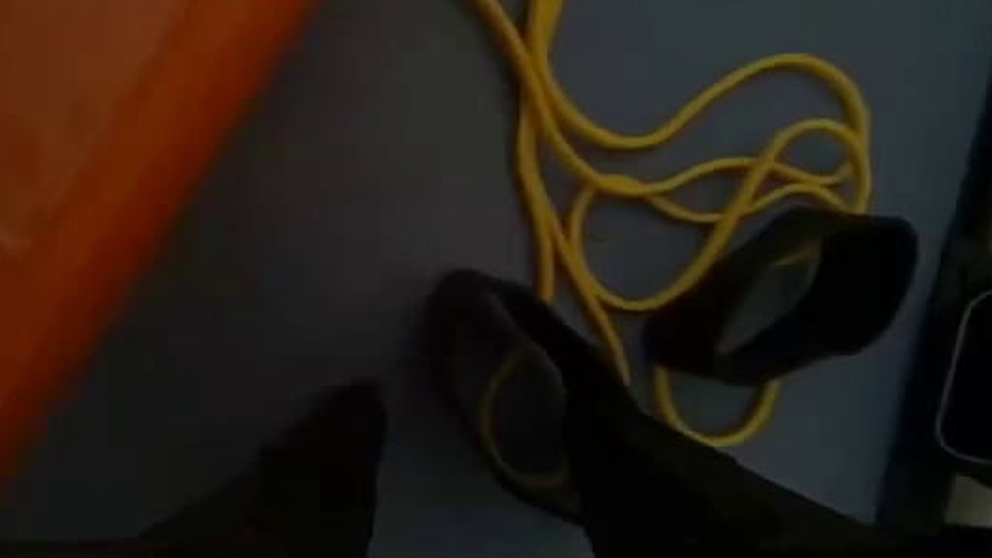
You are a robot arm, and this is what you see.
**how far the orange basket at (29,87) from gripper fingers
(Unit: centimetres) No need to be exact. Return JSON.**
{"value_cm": 8}

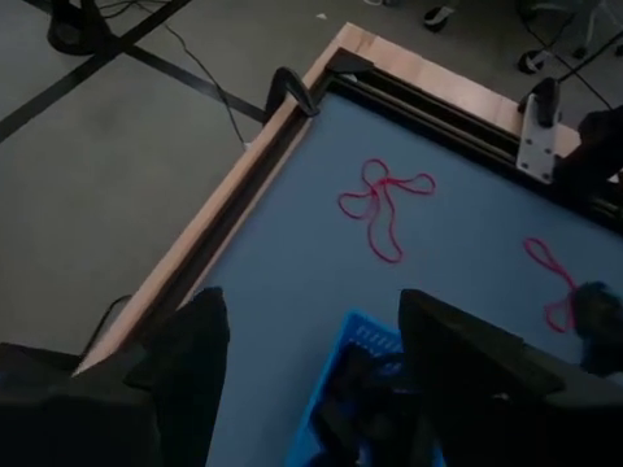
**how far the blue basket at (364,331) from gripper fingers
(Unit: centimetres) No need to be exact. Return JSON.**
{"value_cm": 28}

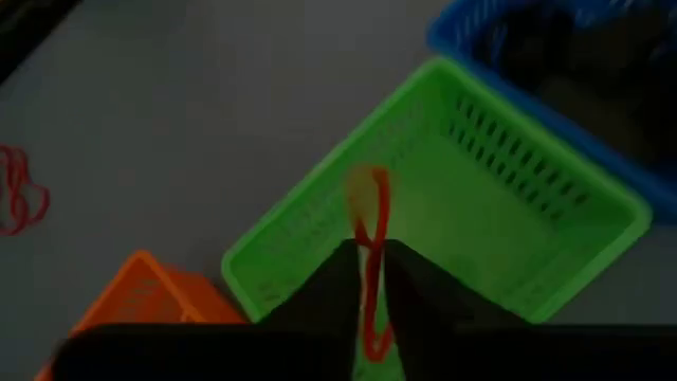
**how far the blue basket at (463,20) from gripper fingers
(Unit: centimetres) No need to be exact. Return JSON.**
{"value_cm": 14}

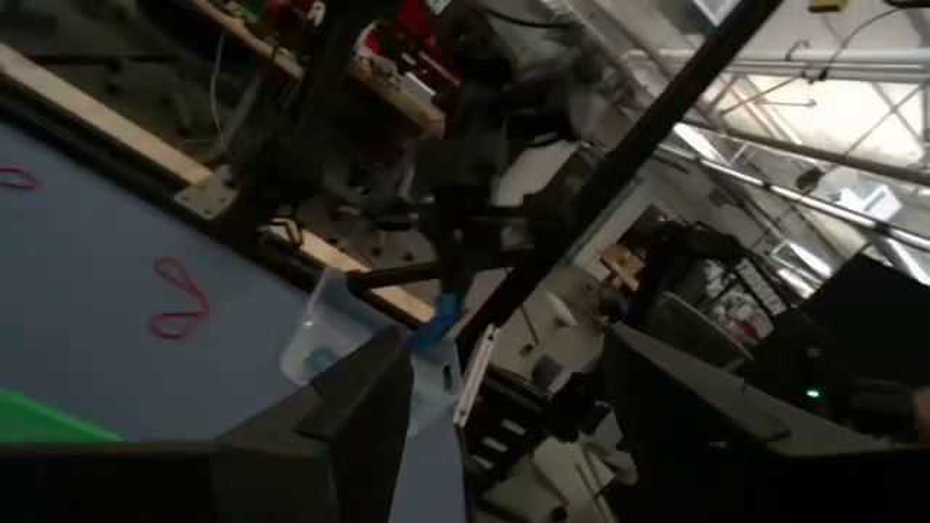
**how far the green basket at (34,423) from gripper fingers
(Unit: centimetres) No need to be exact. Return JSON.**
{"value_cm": 31}

